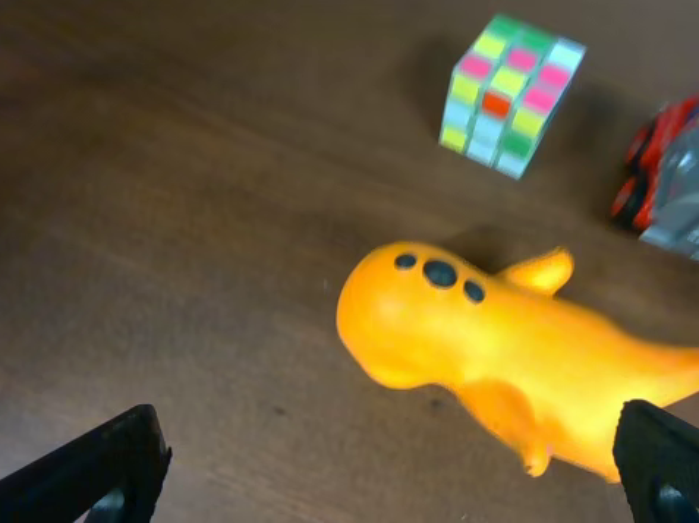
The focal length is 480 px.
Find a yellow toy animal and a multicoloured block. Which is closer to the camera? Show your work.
Yellow toy animal: pixel (463, 330), depth ≈ 18.2 cm
Multicoloured block: pixel (516, 68), depth ≈ 25.6 cm
Compare the depths: 18.2 < 25.6
Answer: yellow toy animal
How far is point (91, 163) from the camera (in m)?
0.284
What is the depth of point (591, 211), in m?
0.287
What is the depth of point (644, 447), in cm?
8.6
